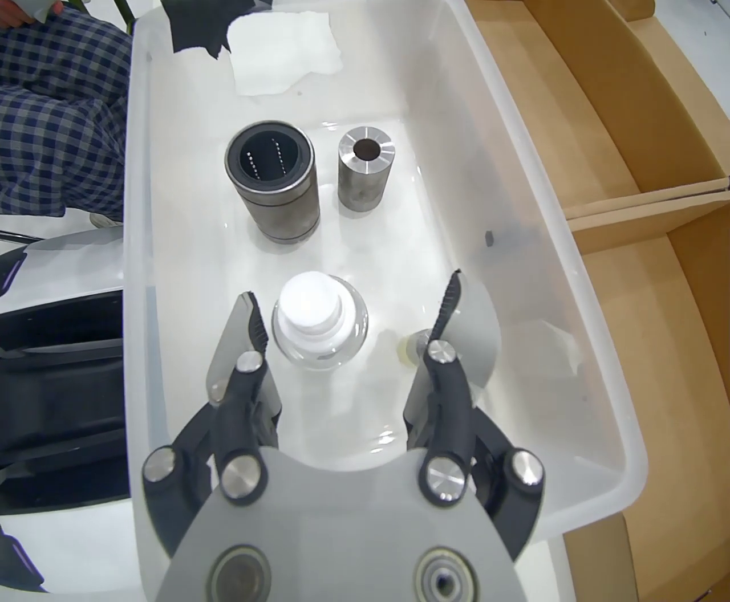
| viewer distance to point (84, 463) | 44 cm |
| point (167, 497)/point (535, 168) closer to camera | point (167, 497) |
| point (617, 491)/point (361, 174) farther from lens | point (361, 174) |
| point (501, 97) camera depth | 14 cm |
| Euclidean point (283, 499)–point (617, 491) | 14 cm |
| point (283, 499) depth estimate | 5 cm |
